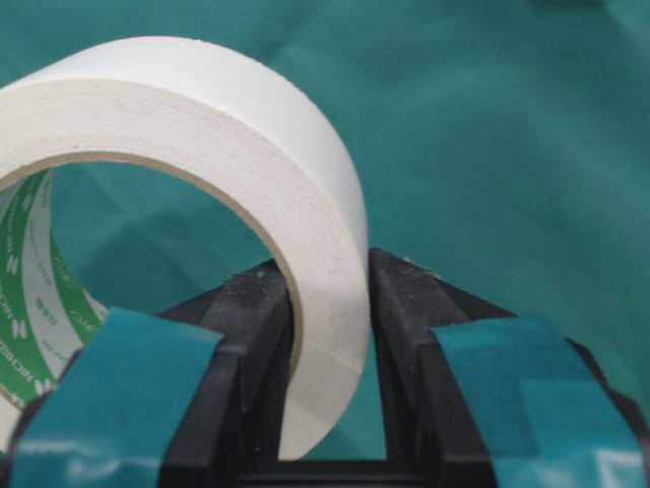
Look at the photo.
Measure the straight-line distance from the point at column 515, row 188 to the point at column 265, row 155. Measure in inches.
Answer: 7.5 in
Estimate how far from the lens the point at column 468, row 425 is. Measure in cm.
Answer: 6.9 cm
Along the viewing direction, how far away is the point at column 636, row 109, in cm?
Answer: 24.8 cm
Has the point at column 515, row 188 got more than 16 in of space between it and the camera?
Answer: no
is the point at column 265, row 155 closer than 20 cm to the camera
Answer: yes
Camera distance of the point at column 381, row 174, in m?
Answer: 0.302 m
